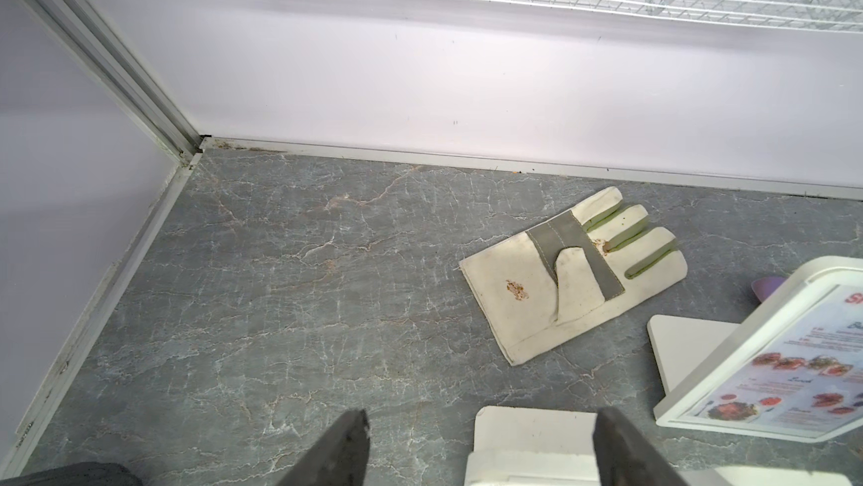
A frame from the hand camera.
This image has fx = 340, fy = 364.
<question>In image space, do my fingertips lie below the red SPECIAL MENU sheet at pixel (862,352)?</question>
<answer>Yes</answer>
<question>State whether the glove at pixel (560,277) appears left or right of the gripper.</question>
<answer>Right</answer>
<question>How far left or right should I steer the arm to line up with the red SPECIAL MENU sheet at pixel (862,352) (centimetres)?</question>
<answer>Right by 27.0 centimetres</answer>
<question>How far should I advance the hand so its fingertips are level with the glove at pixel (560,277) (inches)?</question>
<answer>10.9 inches</answer>
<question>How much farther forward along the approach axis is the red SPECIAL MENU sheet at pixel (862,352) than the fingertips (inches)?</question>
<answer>4.4 inches</answer>
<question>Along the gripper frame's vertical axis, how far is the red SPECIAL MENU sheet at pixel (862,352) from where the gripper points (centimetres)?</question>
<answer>Down by 8.3 centimetres</answer>
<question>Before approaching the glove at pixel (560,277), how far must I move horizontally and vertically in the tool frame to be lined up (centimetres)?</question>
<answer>Right by 10.4 centimetres / down by 13.1 centimetres</answer>
